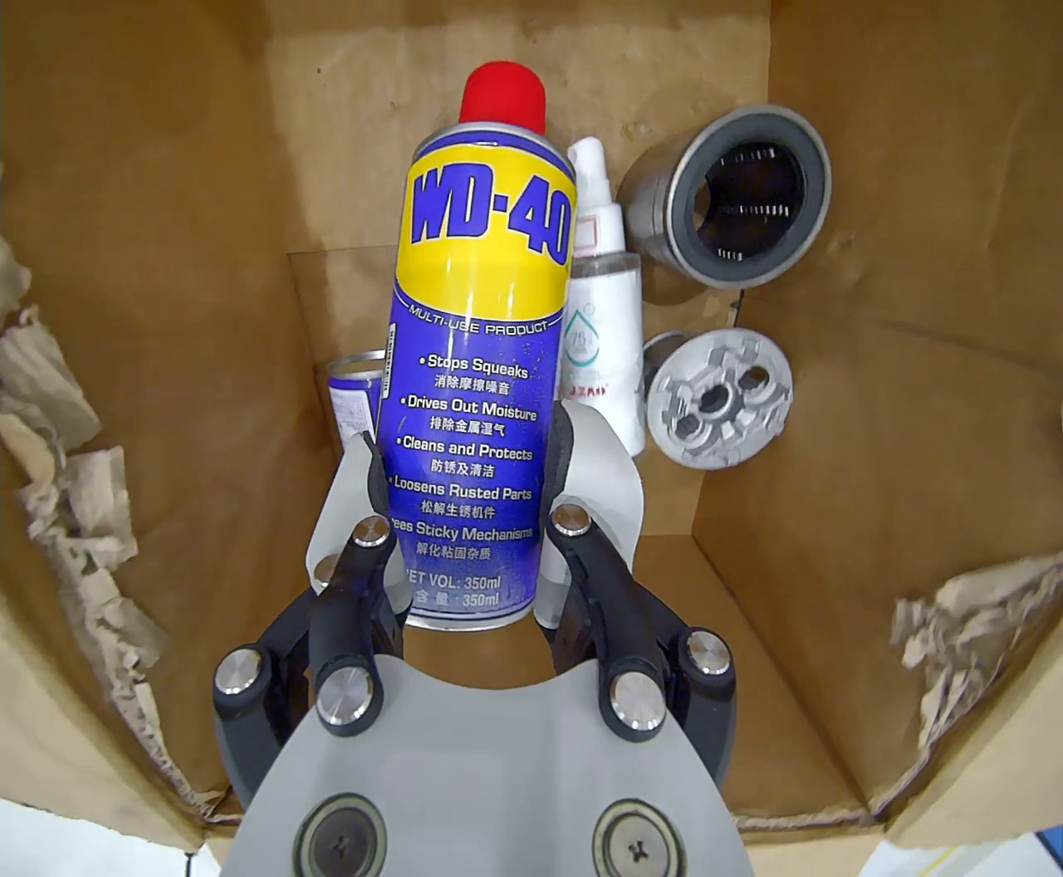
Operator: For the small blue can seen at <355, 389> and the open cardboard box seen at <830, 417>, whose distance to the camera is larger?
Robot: the small blue can
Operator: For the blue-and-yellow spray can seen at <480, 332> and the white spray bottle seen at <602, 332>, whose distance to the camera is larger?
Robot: the white spray bottle
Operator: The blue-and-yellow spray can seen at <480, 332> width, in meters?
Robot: about 0.057 meters
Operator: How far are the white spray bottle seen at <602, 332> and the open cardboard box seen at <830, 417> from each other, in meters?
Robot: about 0.090 meters
